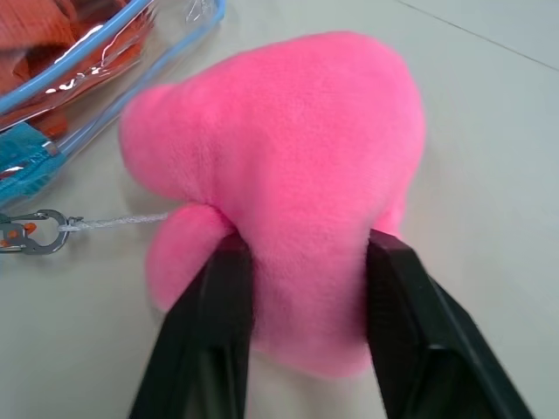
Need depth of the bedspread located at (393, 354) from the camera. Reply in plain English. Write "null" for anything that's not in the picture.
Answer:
null
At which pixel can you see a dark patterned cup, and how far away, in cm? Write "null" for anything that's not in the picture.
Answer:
null
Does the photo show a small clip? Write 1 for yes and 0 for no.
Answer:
1
